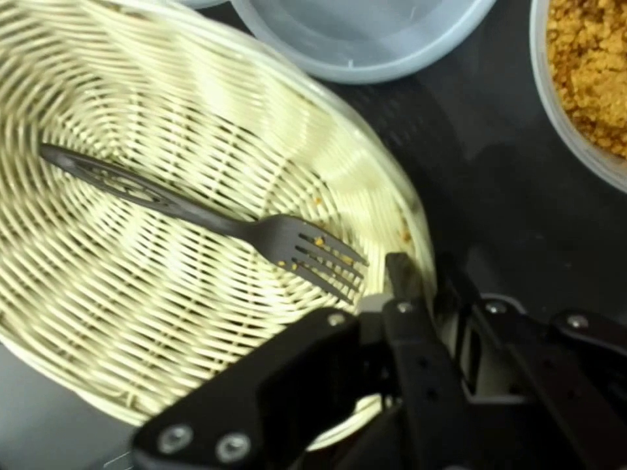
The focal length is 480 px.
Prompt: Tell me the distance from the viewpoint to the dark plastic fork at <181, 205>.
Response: Around 22.4 centimeters.

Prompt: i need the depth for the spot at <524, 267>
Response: About 21.0 centimeters.

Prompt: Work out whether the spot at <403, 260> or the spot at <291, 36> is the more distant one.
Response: The spot at <291, 36> is the more distant one.

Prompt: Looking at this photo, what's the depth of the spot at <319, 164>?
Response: About 19.7 centimeters from the camera.

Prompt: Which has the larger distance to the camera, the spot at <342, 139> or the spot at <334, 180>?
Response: The spot at <334, 180> lies farther out.

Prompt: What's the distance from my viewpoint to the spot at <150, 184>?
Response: The spot at <150, 184> sits about 22.5 centimeters away.

